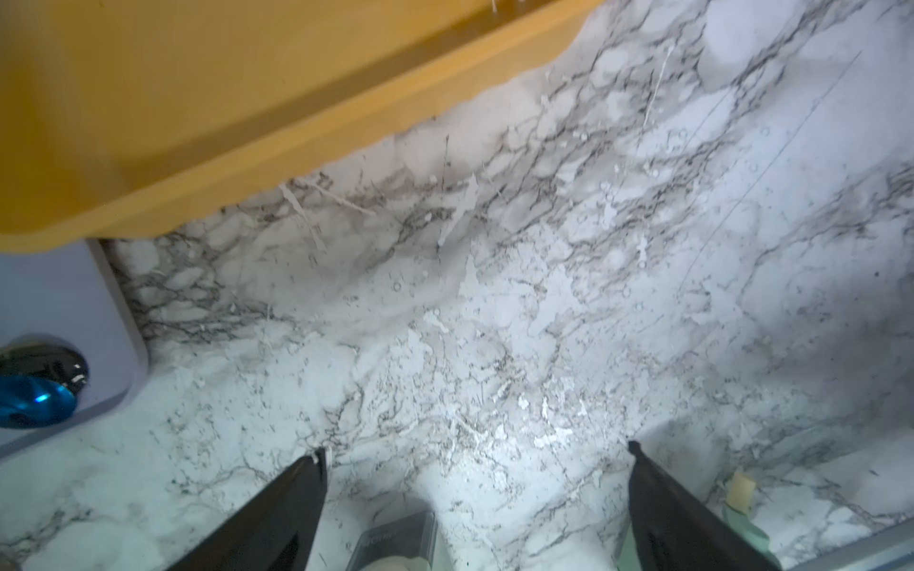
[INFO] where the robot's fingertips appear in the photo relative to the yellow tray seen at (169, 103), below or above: below
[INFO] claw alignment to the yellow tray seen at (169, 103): 0.187 metres left and 0.096 metres up
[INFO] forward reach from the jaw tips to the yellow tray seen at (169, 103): 0.166 metres
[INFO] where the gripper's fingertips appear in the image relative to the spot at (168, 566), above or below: above
